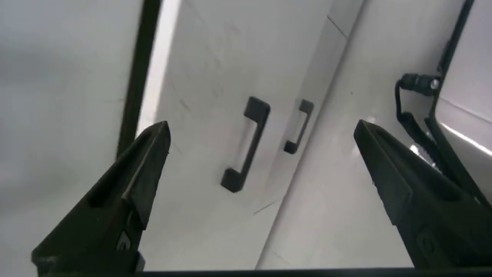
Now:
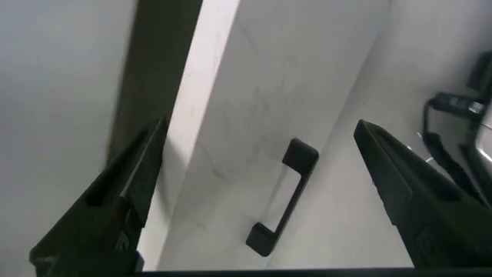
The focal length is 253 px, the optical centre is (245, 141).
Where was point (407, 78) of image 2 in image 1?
[384, 67]
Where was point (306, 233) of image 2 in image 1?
[299, 218]
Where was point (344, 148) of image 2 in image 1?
[331, 136]
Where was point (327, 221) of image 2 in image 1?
[318, 206]
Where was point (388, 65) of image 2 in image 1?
[367, 56]
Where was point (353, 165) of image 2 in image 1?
[339, 150]
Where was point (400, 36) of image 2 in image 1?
[376, 30]
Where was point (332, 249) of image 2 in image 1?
[323, 232]
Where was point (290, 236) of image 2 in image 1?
[285, 222]
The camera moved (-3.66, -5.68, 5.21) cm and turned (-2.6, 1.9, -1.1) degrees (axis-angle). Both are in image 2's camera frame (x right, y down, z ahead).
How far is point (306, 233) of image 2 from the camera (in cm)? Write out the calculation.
In image 1: (299, 218)
Lens distortion: small
Corrected for the turn = (299, 218) rotated by (2.6, -1.9, 1.1) degrees = (288, 206)
Disparity in y = 206 - 233 = -27 px
Pixels from centre = 206 - 141 = 65 px
Depth = (focal length × move down - pixels from centre × move ahead) / disparity = (253 × (-5.68) - 65 × 5.21) / (-27) = (-1437.04 - 338.65) / (-27) = -1775.69 / (-27) = 65.8 cm
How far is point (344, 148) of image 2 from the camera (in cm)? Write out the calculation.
In image 1: (331, 136)
Lens distortion: small
Corrected for the turn = (331, 136) rotated by (2.6, -1.9, 1.1) degrees = (322, 126)
Disparity in x = 322 - 344 = -22 px
Pixels from centre = 322 - 245 = 77 px
Depth = (focal length × move right - pixels from centre × move ahead) / disparity = (253 × (-3.66) - 77 × 5.21) / (-22) = (-925.98 - 401.17) / (-22) = -1327.15 / (-22) = 60.3 cm
